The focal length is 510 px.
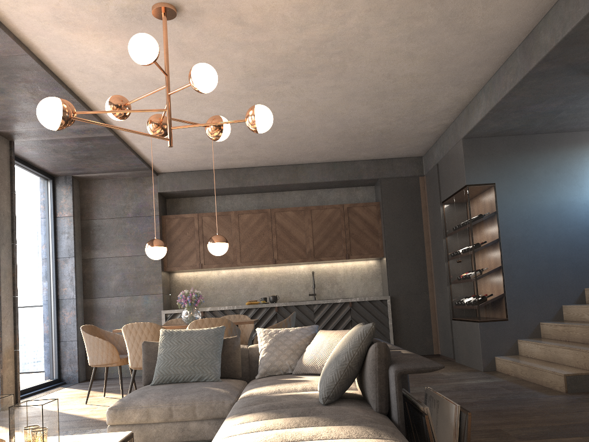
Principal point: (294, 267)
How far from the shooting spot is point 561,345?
4.97m

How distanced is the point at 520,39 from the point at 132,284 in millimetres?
5917

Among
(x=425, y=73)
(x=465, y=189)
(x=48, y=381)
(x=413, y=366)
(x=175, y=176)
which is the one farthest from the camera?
(x=175, y=176)

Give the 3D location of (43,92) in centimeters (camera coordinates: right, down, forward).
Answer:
(-232, -162, 469)

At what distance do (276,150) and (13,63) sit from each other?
355 centimetres

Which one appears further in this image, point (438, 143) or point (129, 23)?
point (438, 143)

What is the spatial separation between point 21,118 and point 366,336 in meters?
4.55

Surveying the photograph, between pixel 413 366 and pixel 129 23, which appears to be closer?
pixel 413 366

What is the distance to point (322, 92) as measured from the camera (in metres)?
5.21

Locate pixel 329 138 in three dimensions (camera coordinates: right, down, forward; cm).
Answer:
(46, -169, 670)

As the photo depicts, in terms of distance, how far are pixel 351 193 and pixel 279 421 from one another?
634 cm

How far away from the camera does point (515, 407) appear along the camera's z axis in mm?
3970

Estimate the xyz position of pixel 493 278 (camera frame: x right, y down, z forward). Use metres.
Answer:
(2.33, 0.13, 5.94)

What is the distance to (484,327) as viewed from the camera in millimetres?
5901

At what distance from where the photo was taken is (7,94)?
4690 mm

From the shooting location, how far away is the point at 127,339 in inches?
192

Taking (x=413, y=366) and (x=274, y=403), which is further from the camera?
(x=274, y=403)

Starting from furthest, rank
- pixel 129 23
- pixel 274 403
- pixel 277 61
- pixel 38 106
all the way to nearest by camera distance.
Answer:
pixel 277 61, pixel 129 23, pixel 38 106, pixel 274 403

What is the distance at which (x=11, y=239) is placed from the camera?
5779mm

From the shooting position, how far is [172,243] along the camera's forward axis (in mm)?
7838

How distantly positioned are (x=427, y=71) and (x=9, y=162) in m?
4.70

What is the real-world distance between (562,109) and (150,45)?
14.0 feet

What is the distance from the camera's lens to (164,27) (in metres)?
3.59
